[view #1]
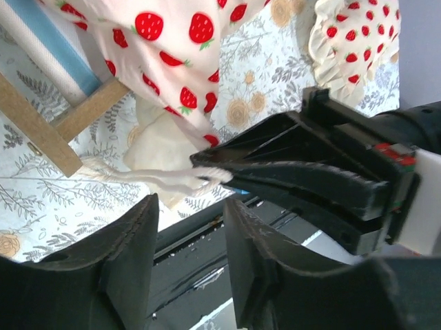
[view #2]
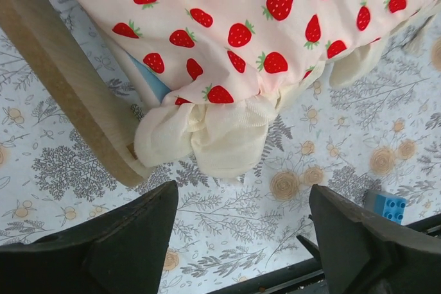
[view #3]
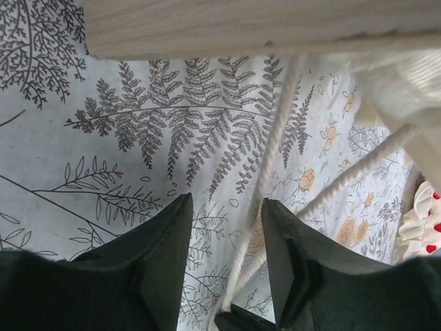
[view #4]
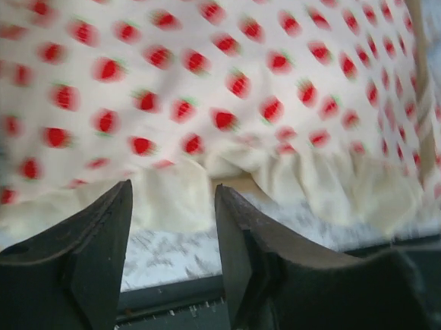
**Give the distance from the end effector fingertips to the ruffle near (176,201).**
About 12.7 cm

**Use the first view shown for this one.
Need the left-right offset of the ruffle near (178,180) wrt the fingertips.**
1.1 cm to the left

